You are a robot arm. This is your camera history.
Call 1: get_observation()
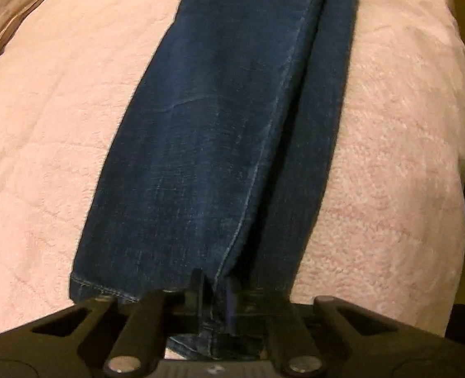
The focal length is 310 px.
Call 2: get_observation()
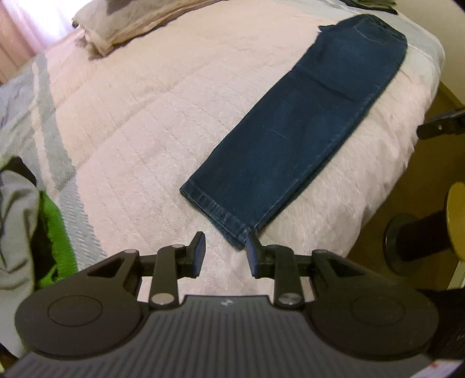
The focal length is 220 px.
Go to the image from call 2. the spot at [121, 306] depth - 5 cm
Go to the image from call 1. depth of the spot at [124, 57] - 32 cm
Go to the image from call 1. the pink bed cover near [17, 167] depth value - 31 cm
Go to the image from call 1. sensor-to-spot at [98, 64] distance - 34 cm
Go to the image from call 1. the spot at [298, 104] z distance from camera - 20 cm
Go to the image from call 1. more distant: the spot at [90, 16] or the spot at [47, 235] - the spot at [90, 16]
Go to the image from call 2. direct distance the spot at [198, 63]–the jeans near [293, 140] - 32 cm
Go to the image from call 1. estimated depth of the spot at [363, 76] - 20 cm
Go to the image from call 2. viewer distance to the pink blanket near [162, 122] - 39 cm
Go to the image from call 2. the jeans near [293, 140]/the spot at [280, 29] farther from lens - the spot at [280, 29]
